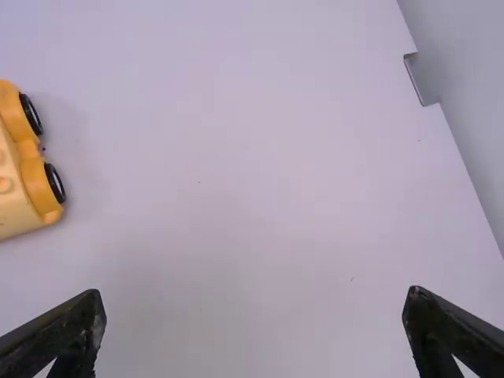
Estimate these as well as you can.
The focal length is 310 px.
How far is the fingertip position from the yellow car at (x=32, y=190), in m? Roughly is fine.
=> 0.15
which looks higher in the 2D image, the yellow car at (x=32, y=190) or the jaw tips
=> the yellow car at (x=32, y=190)
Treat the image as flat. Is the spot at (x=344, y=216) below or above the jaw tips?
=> above
